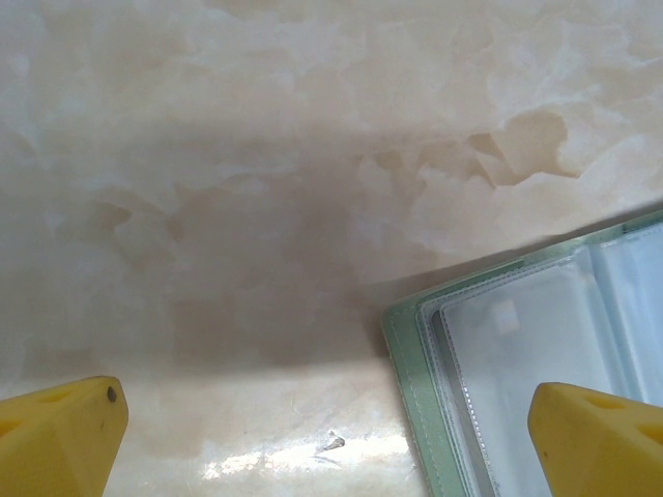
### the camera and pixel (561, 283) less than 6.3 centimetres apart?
No.

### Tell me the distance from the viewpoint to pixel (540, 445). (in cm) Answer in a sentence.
The range from the camera to pixel (540, 445) is 9.1 centimetres.

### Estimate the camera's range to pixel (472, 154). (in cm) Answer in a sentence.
The distance between the lens and pixel (472, 154) is 15.0 centimetres.

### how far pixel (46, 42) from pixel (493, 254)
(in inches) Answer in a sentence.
The segment joining pixel (46, 42) and pixel (493, 254) has a length of 6.7 inches.

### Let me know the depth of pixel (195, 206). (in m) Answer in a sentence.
Pixel (195, 206) appears at a camera distance of 0.138 metres.

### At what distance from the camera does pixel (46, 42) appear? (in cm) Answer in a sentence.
The distance between the lens and pixel (46, 42) is 13.2 centimetres.

